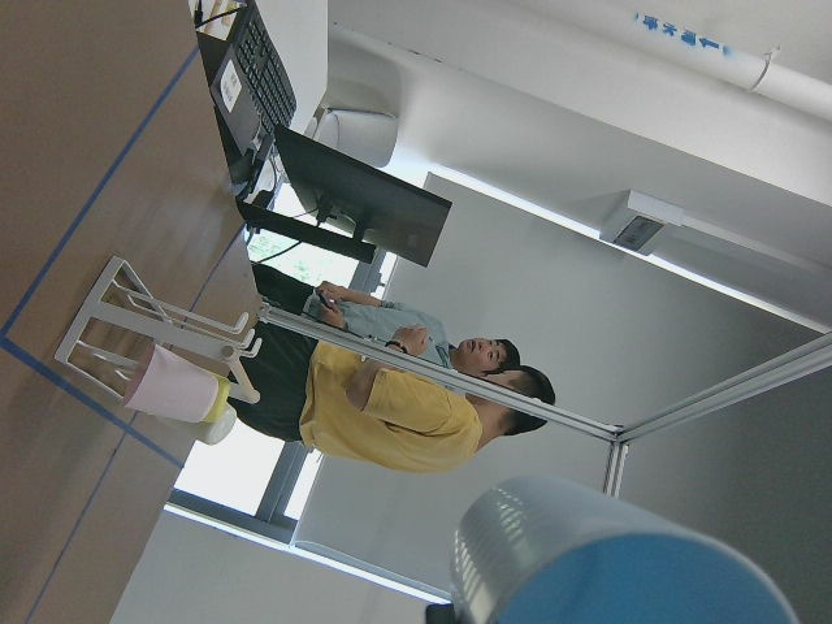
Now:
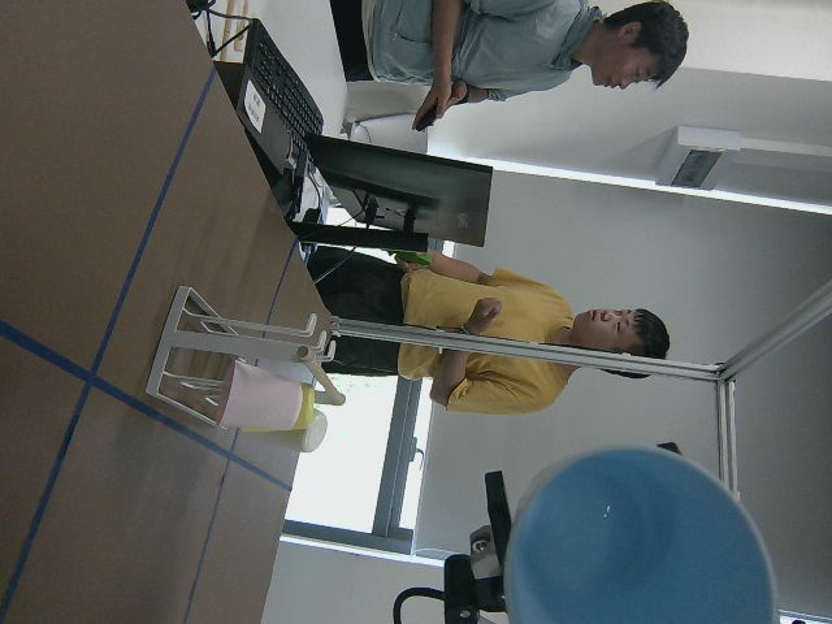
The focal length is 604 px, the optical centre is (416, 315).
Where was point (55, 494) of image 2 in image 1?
out of view
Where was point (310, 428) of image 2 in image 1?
[217, 422]
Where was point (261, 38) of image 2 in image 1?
[252, 17]
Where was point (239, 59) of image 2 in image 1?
[224, 34]
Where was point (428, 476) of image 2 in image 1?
[324, 471]
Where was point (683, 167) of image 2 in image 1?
[627, 228]
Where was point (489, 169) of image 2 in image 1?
[447, 202]
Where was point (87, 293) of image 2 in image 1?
[15, 252]
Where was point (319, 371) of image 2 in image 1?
[239, 369]
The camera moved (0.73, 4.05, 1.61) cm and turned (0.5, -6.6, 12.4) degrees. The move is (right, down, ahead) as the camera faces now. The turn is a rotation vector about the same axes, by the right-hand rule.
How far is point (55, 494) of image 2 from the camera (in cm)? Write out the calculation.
Same point in image 1: out of view, so can't triangulate
Estimated depth ≈ 54.7 cm
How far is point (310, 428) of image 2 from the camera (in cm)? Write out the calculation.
Same point in image 1: (217, 422)
Lens distortion: small
Corrected for the turn = (217, 422) rotated by (-0.5, 6.6, -12.4) degrees = (318, 456)
Shift in y = 456 - 428 = 28 px
Pixels from centre = 456 - 315 = 141 px
Depth = (focal length * move down - pixels from centre * move ahead) / shift = (604 * 4.05 - 141 * 1.61) / 28 = (2446.2 - 227.01) / 28 = 2219.19 / 28 = 79.3 cm
